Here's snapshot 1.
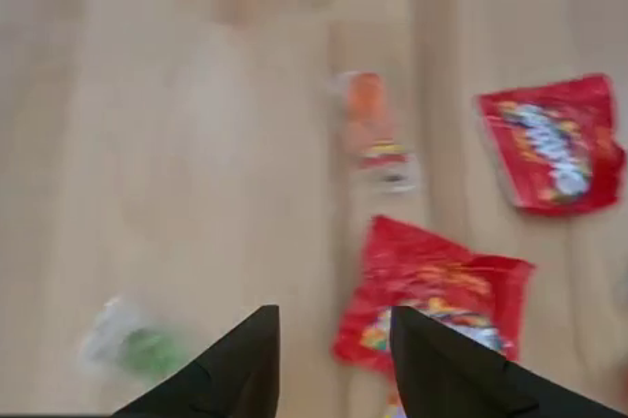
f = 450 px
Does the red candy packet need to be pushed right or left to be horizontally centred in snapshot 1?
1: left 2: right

1

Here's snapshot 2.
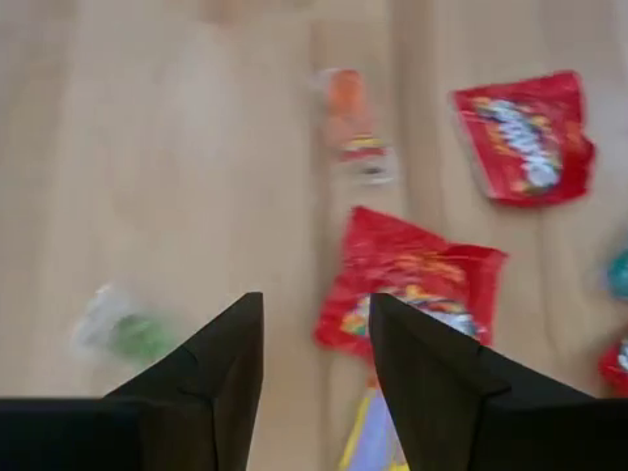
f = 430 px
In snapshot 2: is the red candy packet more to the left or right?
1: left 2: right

2

